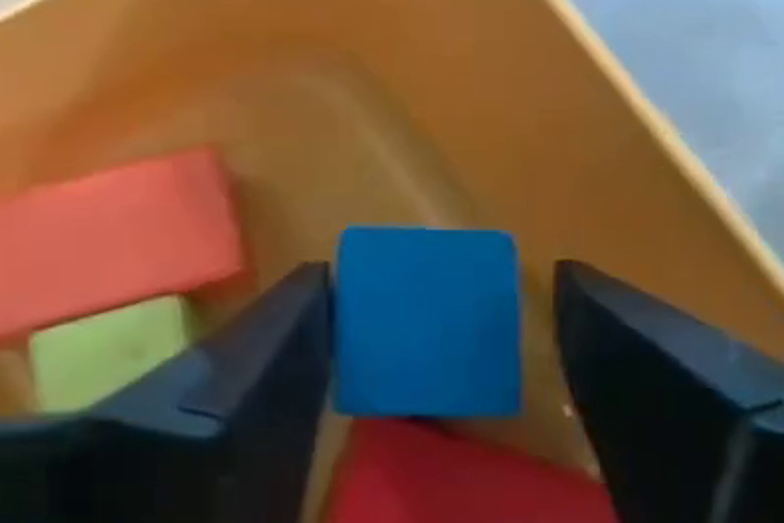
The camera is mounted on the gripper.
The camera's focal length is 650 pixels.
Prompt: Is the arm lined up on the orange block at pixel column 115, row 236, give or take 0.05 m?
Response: No.

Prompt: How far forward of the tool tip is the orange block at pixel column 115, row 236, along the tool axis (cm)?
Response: 1.8 cm.

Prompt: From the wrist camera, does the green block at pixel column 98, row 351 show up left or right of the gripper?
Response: Left.

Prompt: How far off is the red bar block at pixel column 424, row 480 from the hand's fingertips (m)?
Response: 0.037 m.

